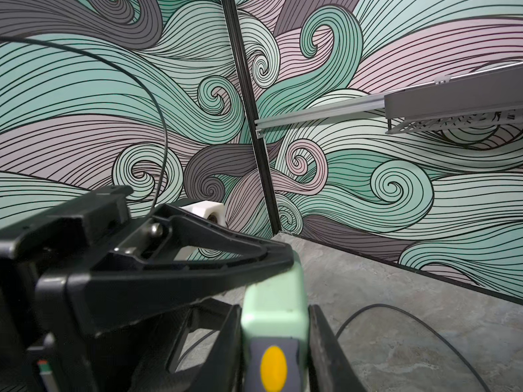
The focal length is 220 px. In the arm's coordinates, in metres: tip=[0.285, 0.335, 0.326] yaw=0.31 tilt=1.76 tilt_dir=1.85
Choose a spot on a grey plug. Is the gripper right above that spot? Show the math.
Grey plug: at (274, 367)
Where the gripper would land: (272, 318)
Error right in the image ~ 0.002 m
Error up in the image ~ -0.026 m
Image right, in the arm's axes = (cos(yaw), sin(yaw)) = (cos(0.31), sin(0.31)) = (0.952, 0.305)
Image up, in the arm's axes = (-sin(yaw), cos(yaw)) = (-0.305, 0.952)
Move = error right * image right + error up * image up = 0.002 * (0.952, 0.305) + (-0.026) * (-0.305, 0.952) = (0.010, -0.024) m
Goal = tip + move = (0.285, 0.335) + (0.010, -0.024) = (0.295, 0.311) m
Distance to move = sqrt(0.010**2 + (-0.024)**2) = 0.026 m
Lined up (within 0.02 m)? 0.026 >= 0.02, so no
